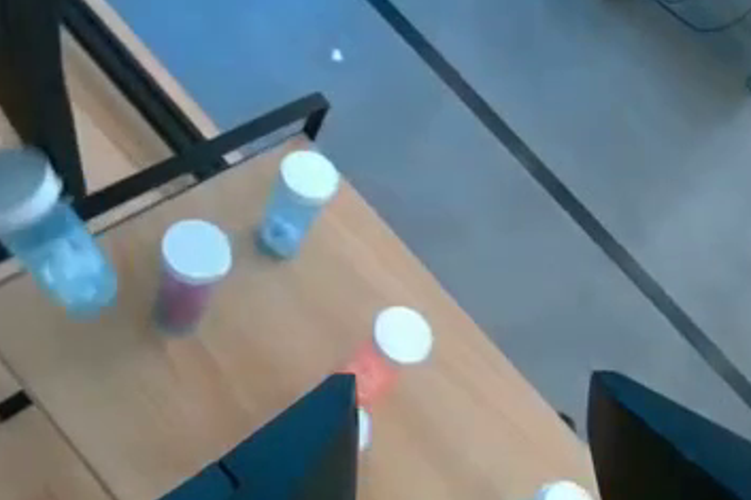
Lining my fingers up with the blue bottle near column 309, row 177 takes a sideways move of 6 centimetres left.
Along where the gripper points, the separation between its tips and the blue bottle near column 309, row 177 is 22 centimetres.
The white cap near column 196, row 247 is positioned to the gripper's left.
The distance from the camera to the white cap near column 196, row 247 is 28 centimetres.
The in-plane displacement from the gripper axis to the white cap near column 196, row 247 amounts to 10 centimetres left and 3 centimetres down.
